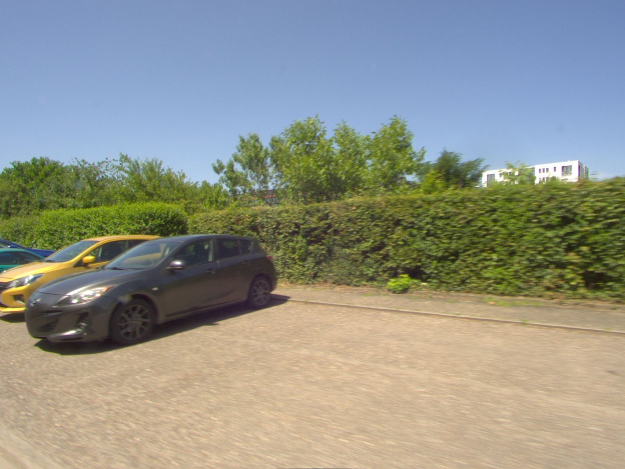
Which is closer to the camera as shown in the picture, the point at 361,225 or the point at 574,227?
the point at 574,227

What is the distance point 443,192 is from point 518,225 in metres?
1.92

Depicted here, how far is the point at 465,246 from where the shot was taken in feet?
25.4

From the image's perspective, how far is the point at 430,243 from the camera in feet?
26.8

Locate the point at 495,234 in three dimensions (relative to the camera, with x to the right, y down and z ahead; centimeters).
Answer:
(359, -1, 746)

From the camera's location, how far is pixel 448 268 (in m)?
7.96

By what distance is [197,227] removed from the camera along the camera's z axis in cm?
1259

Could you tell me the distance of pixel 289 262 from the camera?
10321 millimetres

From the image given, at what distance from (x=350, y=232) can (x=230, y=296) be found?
142 inches

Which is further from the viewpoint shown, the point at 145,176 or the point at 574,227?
the point at 145,176

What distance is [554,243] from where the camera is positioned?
22.8 ft

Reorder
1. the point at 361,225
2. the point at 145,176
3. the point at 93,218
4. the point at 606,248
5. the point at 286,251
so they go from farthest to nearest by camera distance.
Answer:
1. the point at 145,176
2. the point at 93,218
3. the point at 286,251
4. the point at 361,225
5. the point at 606,248

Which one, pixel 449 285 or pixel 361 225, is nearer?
pixel 449 285

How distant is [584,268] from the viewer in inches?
265

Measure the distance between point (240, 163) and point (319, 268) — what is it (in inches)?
199

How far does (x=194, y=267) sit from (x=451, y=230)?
5.07 m

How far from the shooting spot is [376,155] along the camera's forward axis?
9992 millimetres

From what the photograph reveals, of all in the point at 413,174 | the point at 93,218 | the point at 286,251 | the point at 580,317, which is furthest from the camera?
the point at 93,218

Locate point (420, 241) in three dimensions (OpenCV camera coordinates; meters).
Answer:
(2.36, 0.15, 8.32)

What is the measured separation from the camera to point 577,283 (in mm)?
6772

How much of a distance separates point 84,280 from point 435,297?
251 inches

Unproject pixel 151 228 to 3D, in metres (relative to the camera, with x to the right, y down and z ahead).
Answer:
(-5.75, -0.22, 13.81)

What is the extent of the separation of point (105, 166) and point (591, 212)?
37.3m
